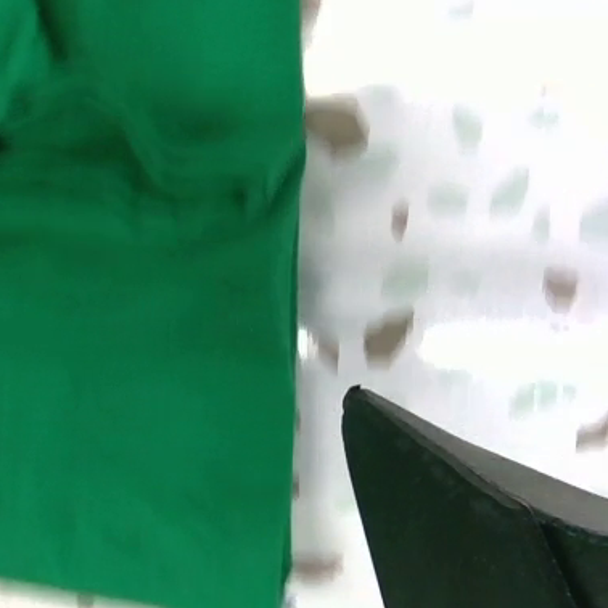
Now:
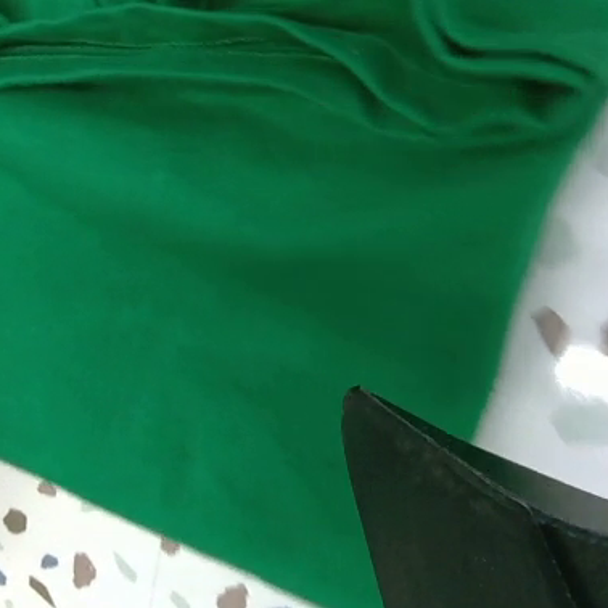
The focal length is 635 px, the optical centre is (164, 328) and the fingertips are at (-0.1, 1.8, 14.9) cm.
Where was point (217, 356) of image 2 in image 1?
[80, 434]
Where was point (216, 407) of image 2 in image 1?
[90, 478]
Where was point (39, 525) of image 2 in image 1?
out of view
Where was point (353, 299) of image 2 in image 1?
[169, 363]
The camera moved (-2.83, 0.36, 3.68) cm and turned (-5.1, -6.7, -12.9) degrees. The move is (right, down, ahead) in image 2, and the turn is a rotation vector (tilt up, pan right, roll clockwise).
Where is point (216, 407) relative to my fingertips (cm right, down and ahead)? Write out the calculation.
Match in image 1: (90, 478)
Lens distortion: small
Corrected for the turn = (90, 478) rotated by (5.1, 6.7, 12.9) degrees = (140, 407)
Shift in x = 140 - 216 = -76 px
Pixels from centre = 140 - 164 = -24 px
Depth = (focal length * move right - pixels from centre * move ahead) / shift = (635 * (-2.83) - (-24) * 3.68) / (-76) = (-1797.05 - (-88.32)) / (-76) = -1708.73 / (-76) = 22.5 cm
Right of the camera = (x - centre x) * depth / focal length = (216 - 164) * 22.5 / 635 = 1.8 cm
Down from the camera = (y - centre y) * depth / focal length = (407 - 328) * 22.5 / 635 = 2.8 cm
From the fingertips = (right, down, depth) - fingertips = (1.8, 2.8, 22.5) - (-0.1, 1.8, 14.9) = (1.9, 1.0, 7.6) cm
Would closing now pinch that exact spot? no
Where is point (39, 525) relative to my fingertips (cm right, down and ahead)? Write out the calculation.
Match in image 1: out of view, so can't triangulate
Depth by eye ~ 28.8 cm
Right of the camera = (x - centre x) * depth / focal length = (39 - 164) * 28.8 / 635 = -5.7 cm
Down from the camera = (y - centre y) * depth / focal length = (525 - 328) * 28.8 / 635 = 8.9 cm
From the fingertips = (right, down, depth) - fingertips = (-5.7, 8.9, 28.8) - (-0.1, 1.8, 14.9) = (-5.6, 7.1, 13.9) cm
Would closing now pinch that exact spot? no
